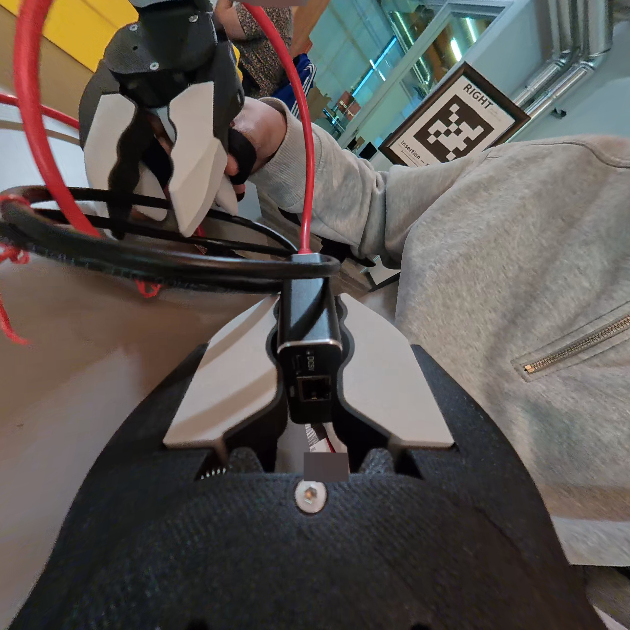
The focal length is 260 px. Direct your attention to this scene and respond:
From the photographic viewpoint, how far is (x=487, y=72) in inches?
94.74

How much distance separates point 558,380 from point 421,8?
5.546 metres

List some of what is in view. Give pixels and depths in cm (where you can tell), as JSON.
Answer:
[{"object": "coiled black cord", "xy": [143, 262]}, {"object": "thin red cord", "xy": [310, 144]}, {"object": "switch", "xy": [308, 327], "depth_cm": 8.9}]

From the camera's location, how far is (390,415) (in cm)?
6.9

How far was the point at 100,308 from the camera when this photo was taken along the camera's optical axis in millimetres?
140

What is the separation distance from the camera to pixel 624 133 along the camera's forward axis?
191.2cm

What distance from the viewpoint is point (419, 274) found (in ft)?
0.965

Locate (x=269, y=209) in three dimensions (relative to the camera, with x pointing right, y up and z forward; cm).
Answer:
(-7.1, 16.3, 41.1)

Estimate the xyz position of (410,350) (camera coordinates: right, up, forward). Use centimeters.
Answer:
(3.3, -1.2, 9.0)

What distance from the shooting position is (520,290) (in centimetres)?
26.0

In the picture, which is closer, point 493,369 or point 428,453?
point 428,453

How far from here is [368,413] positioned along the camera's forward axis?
69 mm

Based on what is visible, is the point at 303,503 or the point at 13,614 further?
the point at 13,614

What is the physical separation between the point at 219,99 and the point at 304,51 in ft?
9.727

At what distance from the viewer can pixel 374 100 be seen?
3.393 m

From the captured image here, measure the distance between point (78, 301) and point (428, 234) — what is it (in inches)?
12.76

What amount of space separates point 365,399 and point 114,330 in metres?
0.136

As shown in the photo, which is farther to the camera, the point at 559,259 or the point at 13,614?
the point at 559,259
